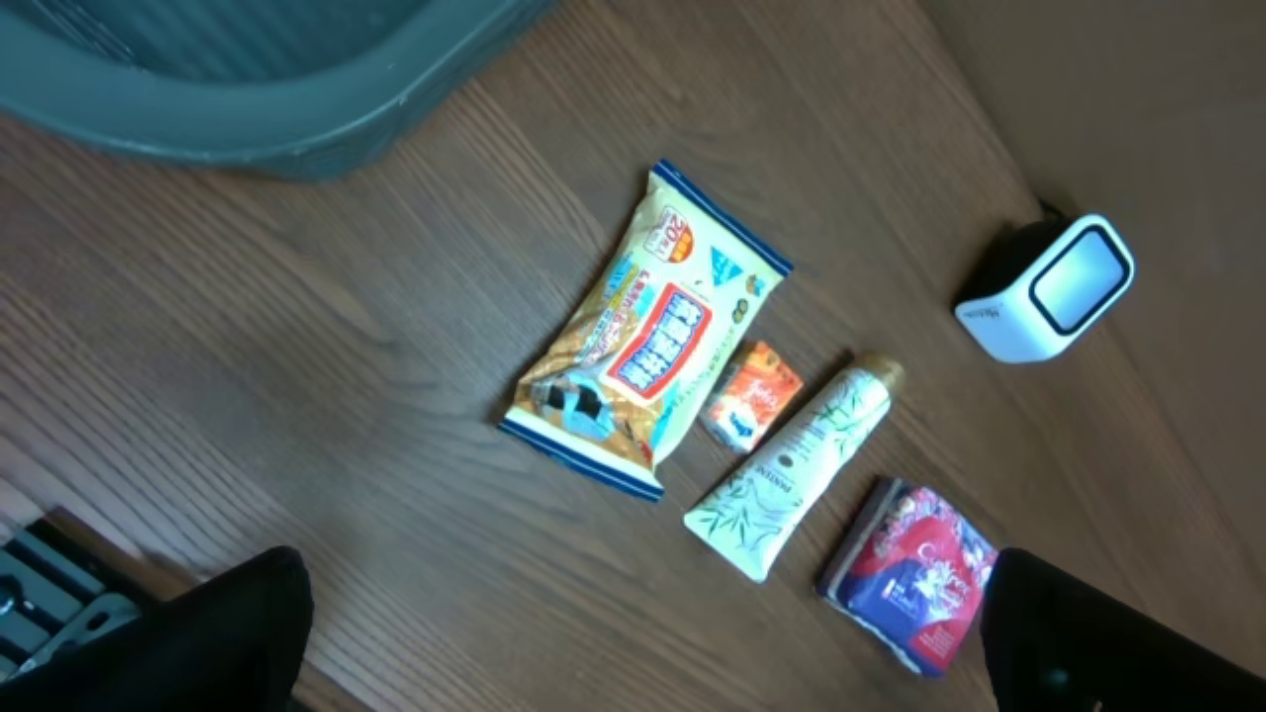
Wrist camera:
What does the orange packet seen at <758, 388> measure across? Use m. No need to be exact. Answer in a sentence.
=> Side to side, the width of the orange packet seen at <758, 388> is about 0.05 m.
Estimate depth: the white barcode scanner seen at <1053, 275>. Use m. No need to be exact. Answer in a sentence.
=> The depth of the white barcode scanner seen at <1053, 275> is 0.55 m.
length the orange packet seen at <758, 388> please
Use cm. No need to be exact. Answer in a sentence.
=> The longest side of the orange packet seen at <758, 388> is approximately 8 cm.
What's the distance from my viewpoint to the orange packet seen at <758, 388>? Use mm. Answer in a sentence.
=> Relative to the camera, the orange packet seen at <758, 388> sits at a depth of 497 mm.
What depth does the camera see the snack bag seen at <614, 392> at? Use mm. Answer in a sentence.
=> Seen from the camera, the snack bag seen at <614, 392> lies at a depth of 463 mm.
